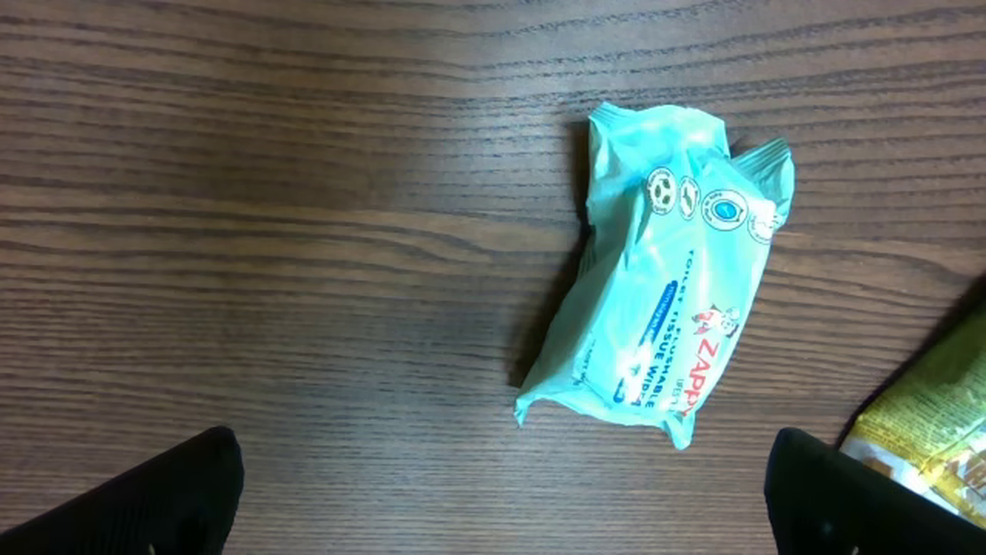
Along the direction of approach, how far does the teal packet @ column 689, row 207 lie ahead of the tips?
A: 0.081 m
B: 0.150 m
Answer: A
Is the teal packet @ column 689, row 207 found on the right side of the jaws from the camera's view?
A: Yes
B: No
Answer: A
Is moving up or moving down in the wrist cam view what aims the gripper at the teal packet @ column 689, row 207?
A: down
B: up
Answer: B
